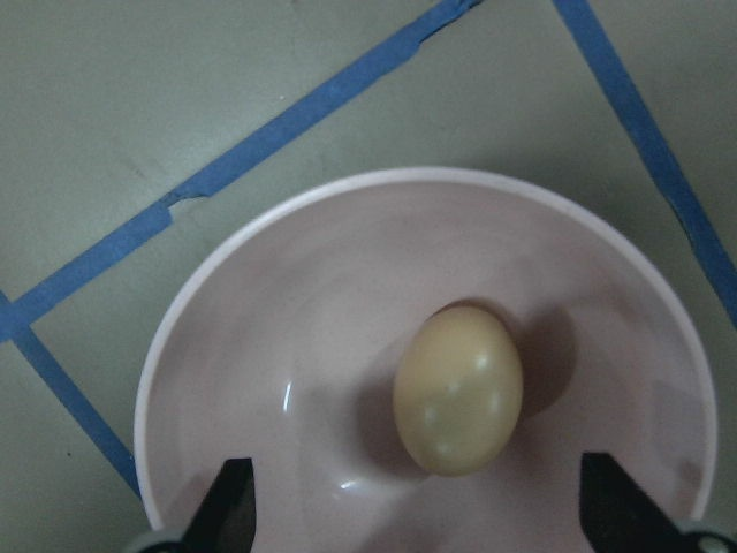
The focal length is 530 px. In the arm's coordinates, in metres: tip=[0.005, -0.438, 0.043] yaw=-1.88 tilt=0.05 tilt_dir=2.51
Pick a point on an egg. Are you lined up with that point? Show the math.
Egg: pixel (456, 398)
Going straight down, the gripper lands at: (410, 448)
Offset right in the image ≈ 0.015 m
Offset up in the image ≈ 0.018 m
Image right, in the arm's axes = (cos(yaw), sin(yaw)) = (cos(-1.88), sin(-1.88)) = (-0.304, -0.953)
Image up, in the arm's axes = (-sin(yaw), cos(yaw)) = (0.953, -0.304)
Move = offset right · image right + offset up · image up = 0.015 · (-0.304, -0.953) + 0.018 · (0.953, -0.304) = (0.013, -0.020) m
New position = tip + move = (0.005, -0.438) + (0.013, -0.020) = (0.018, -0.458) m
Distance to move = √(0.013² + (-0.020)²) = 0.024 m
Lined up (within 0.02 m)? 0.024 ≥ 0.02, so no
